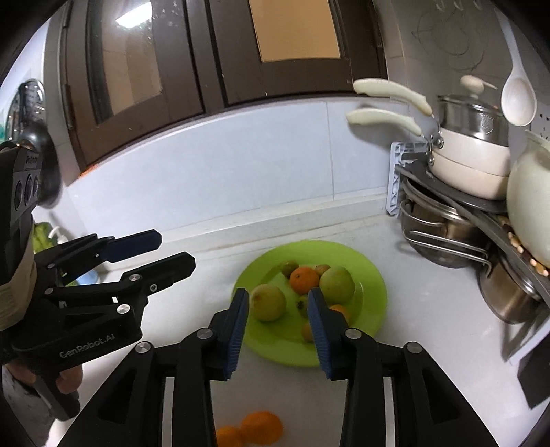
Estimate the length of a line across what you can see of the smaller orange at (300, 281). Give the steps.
Physical span ≈ 3.9 cm
Endpoints: (292, 288), (315, 271)
Span in pixels = √((315 - 292)² + (288 - 271)²) = 29 px
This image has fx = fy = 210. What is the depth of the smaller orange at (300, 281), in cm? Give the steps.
Distance = focal length × physical span / span in pixels = 210 × 3.9 / 29 = 28.2 cm
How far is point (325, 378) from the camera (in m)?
0.196
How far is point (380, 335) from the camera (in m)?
0.224
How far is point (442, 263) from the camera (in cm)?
27.9
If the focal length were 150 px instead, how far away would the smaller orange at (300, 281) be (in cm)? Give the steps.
Distance = focal length × physical span / span in pixels = 150 × 3.9 / 29 = 20.2 cm
